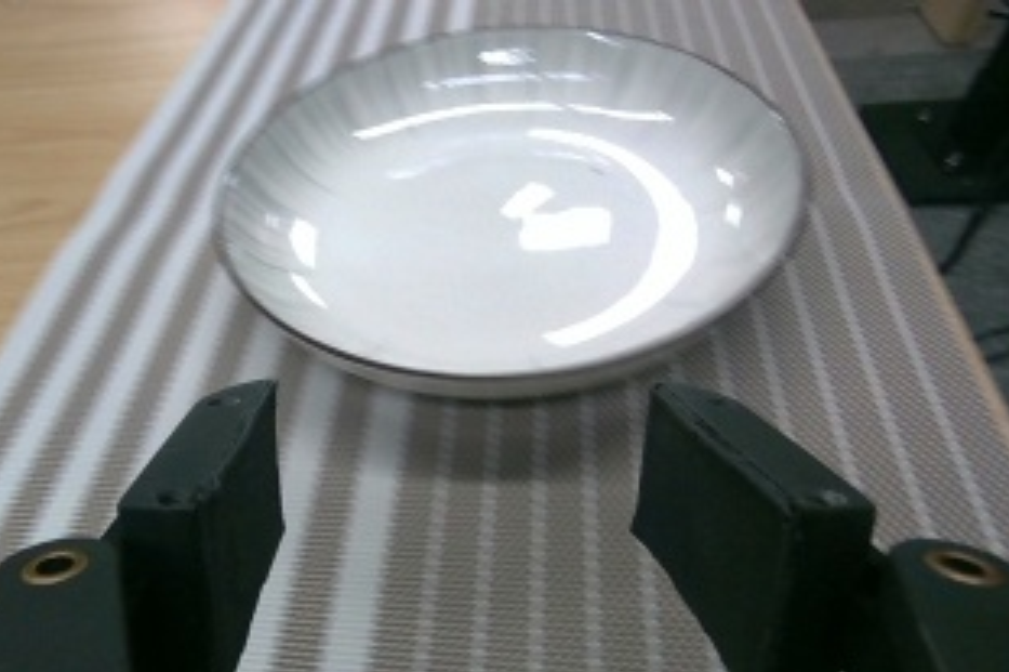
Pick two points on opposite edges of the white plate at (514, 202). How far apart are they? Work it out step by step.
Actual size ≈ 17.2 cm
Edge pixels: (222, 212), (799, 212)
Size in the image = 799 - 222 = 577 px
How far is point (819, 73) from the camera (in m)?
0.29
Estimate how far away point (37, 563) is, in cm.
6.9
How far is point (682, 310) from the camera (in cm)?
19.9
